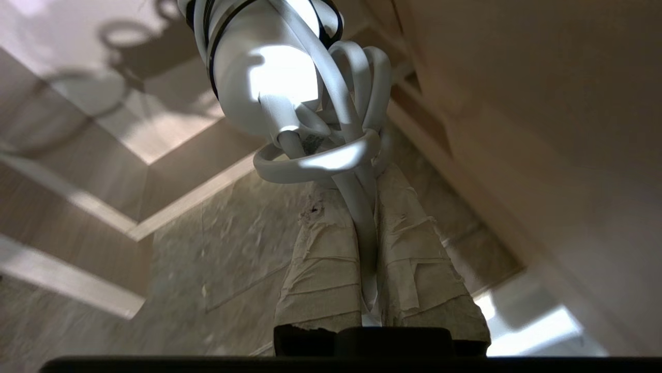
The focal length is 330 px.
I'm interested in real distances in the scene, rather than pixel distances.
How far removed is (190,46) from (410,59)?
0.856ft

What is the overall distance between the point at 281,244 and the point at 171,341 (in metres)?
0.186

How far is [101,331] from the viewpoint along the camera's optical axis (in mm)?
493

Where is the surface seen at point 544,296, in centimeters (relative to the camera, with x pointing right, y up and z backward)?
(19.9, -10.2, -30.8)

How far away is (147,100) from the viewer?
42.8 cm

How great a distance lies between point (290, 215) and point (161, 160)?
0.203 metres

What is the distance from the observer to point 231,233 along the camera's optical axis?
0.505 metres

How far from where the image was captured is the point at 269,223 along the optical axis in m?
0.483

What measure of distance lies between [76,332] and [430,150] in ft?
1.958

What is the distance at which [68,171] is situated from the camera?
35.2 centimetres

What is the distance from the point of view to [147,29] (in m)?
0.375

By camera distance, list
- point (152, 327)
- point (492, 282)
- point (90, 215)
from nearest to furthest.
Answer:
1. point (492, 282)
2. point (90, 215)
3. point (152, 327)

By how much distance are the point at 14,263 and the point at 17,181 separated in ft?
0.266

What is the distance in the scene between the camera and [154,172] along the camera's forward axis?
463 mm

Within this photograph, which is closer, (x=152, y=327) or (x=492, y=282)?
(x=492, y=282)

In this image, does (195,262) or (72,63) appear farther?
(195,262)

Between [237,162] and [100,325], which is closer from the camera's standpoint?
[237,162]

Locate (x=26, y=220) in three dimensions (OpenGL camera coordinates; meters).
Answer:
(-0.277, -0.031, -0.297)

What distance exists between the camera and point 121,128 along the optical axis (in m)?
0.446

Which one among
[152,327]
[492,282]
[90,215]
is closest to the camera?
[492,282]

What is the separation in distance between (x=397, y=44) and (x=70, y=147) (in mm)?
391

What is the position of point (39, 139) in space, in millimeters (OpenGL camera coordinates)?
(-305, 49, -341)

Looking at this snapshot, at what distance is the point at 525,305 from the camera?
306 millimetres
